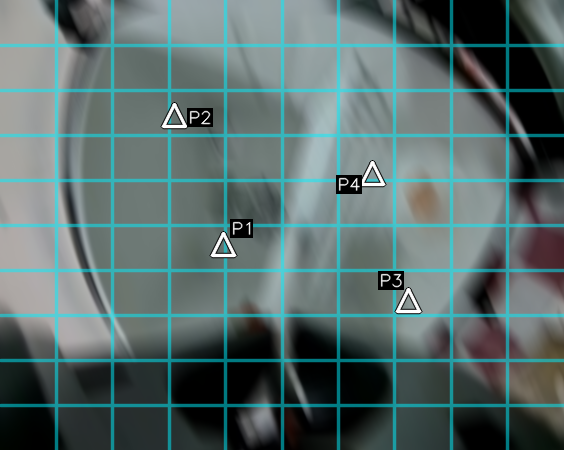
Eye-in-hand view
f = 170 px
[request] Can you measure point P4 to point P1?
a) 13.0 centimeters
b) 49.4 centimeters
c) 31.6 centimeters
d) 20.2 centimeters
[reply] c
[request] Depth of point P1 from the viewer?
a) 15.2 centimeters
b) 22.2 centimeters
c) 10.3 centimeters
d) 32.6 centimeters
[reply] d
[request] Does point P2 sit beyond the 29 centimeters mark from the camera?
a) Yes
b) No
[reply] b
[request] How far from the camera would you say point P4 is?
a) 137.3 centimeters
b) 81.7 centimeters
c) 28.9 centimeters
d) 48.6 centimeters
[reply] c
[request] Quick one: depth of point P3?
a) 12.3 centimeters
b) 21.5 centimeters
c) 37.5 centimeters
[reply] b
